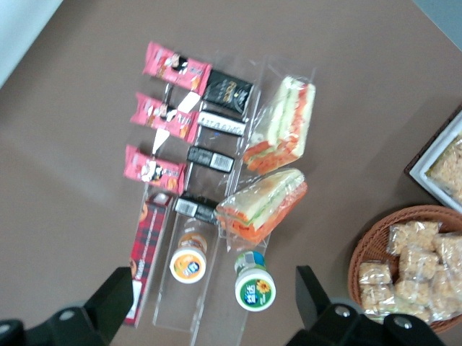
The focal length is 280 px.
In image terms, the vertical direction the black cartons at (227, 92) must move to reach the green-lidded cup at (255, 290) is down.
Increasing the gripper's distance from the green-lidded cup at (255, 290) requires a lateral move to the left.
